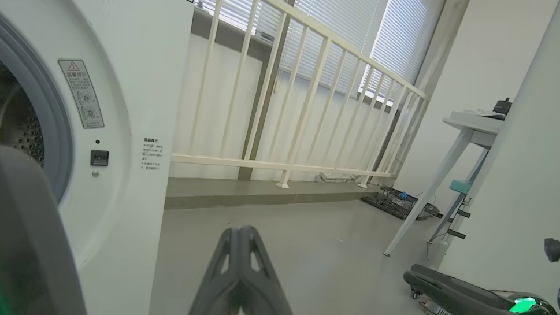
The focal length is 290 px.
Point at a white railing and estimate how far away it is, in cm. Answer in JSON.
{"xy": [349, 166], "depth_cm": 206.1}
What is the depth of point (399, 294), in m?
1.114
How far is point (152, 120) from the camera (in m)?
0.381
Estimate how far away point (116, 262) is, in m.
0.434
